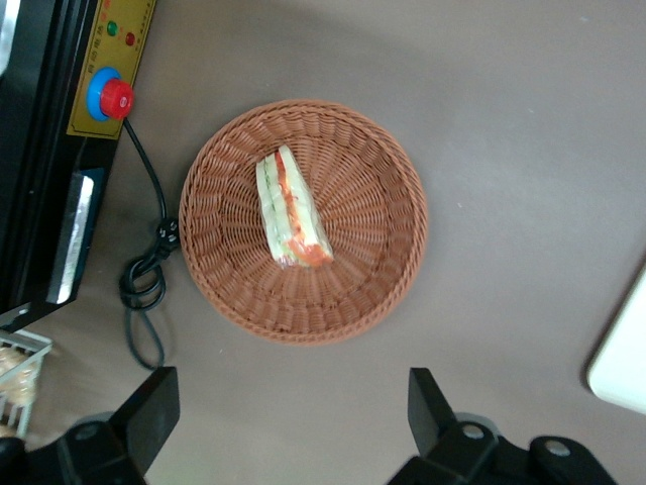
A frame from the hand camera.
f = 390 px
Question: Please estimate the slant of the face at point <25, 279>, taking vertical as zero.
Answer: 8 degrees.

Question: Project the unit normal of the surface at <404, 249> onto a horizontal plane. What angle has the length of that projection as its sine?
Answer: 63 degrees.

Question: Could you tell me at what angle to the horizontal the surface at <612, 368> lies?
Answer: 2 degrees.

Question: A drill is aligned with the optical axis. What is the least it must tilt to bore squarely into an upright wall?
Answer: 78 degrees.

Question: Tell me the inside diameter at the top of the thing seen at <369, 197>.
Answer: 27.2 centimetres.

